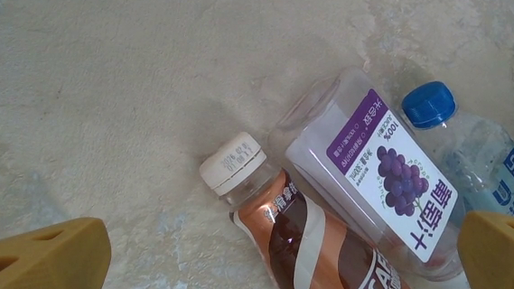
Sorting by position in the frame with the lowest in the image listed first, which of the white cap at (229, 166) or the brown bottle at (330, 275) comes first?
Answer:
The brown bottle
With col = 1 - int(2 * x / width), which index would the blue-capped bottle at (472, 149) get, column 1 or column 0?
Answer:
Column 0
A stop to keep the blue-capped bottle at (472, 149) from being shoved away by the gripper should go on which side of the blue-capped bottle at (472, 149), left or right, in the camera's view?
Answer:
Right
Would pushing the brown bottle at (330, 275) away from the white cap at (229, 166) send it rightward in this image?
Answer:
Yes
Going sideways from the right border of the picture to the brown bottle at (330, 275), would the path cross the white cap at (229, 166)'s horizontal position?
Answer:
No
